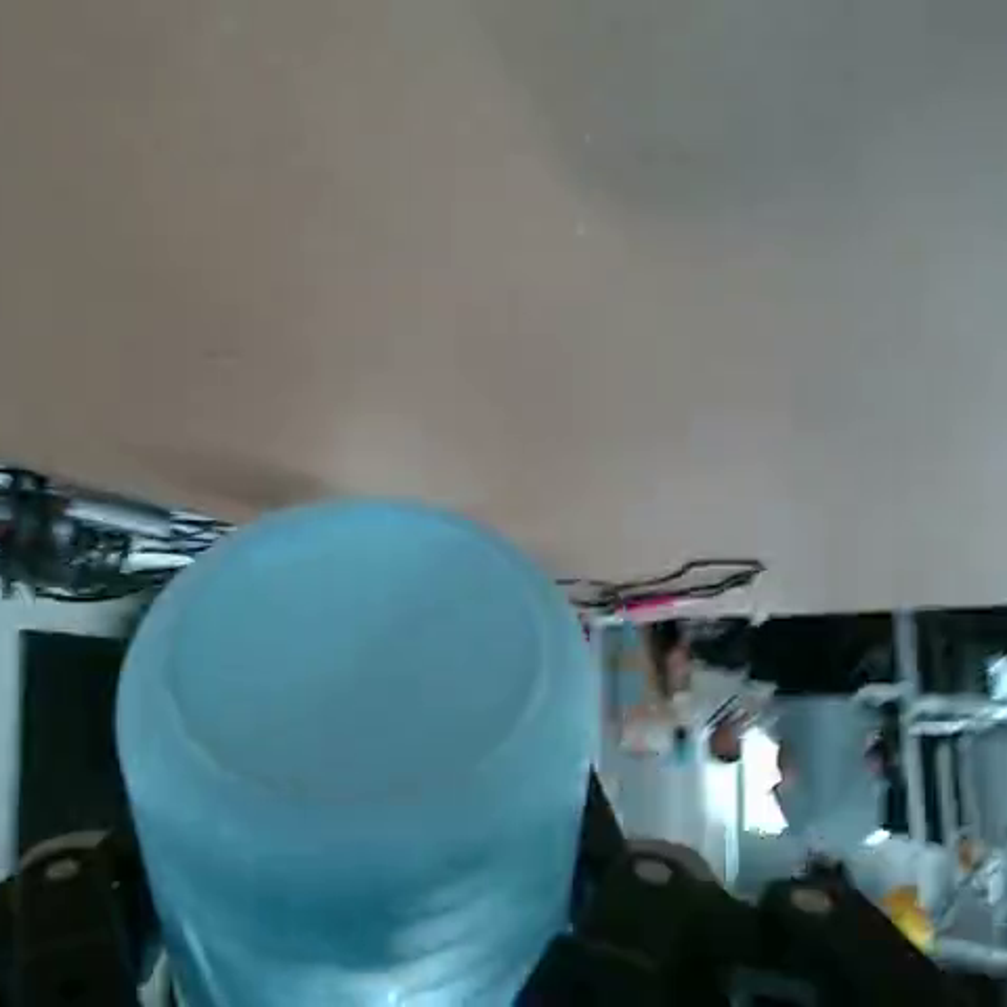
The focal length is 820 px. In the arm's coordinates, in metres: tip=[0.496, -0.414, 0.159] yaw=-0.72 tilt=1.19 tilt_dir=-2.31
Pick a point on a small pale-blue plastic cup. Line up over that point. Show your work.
Small pale-blue plastic cup: pixel (361, 716)
Going straight down, the gripper lands at: (434, 45)
Error right in the image ≈ 0.002 m
Error up in the image ≈ 0.069 m (measured in the arm's xy plane; from this camera angle, the point appears below the landing spot)
Image right, in the arm's axes = (cos(yaw), sin(yaw)) = (cos(-0.72), sin(-0.72)) = (0.752, -0.659)
Image up, in the arm's axes = (-sin(yaw), cos(yaw)) = (0.659, 0.752)
Move = error right * image right + error up * image up = 0.002 * (0.752, -0.659) + 0.069 * (0.659, 0.752) = (0.047, 0.051) m
Goal = tip + move = (0.496, -0.414) + (0.047, 0.051) = (0.543, -0.363) m
Length of the move = sqrt(0.047^2 + 0.051^2) = 0.069 m
Lined up already (within 0.02 m)? 0.069 >= 0.02, so no
